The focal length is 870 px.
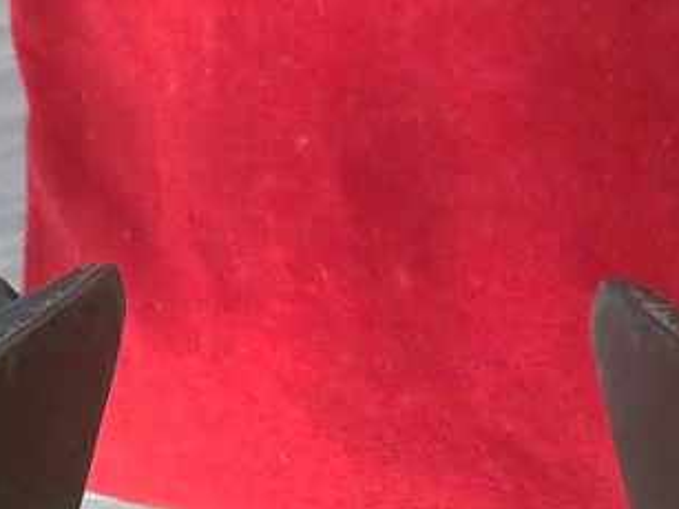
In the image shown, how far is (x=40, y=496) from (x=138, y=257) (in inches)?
5.65

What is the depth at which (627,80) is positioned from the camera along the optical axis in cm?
18.2

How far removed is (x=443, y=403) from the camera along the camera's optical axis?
0.711 ft

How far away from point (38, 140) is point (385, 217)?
0.122 metres

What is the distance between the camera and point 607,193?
0.189 meters

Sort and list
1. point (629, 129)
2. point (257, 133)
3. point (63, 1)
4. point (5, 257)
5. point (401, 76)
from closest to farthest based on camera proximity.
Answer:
point (629, 129)
point (401, 76)
point (257, 133)
point (63, 1)
point (5, 257)

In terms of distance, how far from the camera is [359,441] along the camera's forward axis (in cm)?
23.0

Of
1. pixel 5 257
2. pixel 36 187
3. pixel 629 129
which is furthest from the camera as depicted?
pixel 5 257

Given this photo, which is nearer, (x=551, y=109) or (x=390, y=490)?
(x=551, y=109)

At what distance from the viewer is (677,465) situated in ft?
0.361

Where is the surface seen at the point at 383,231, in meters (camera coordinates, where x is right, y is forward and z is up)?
(0.011, 0.217, 0.006)

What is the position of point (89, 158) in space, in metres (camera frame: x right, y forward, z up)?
(-0.075, 0.262, 0.029)

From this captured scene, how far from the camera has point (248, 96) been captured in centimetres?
22.7

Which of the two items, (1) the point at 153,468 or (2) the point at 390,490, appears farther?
(1) the point at 153,468

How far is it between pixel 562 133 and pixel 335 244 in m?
0.065

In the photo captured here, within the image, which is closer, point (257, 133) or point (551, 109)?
point (551, 109)

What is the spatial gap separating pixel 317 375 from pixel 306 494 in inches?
1.41

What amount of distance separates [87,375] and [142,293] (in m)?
0.123

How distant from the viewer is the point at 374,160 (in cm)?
21.4

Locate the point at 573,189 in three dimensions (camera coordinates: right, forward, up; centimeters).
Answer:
(5.3, 19.3, 1.5)

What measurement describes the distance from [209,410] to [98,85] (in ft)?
0.328

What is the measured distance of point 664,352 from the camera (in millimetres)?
115

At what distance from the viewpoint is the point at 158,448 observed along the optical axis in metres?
0.266
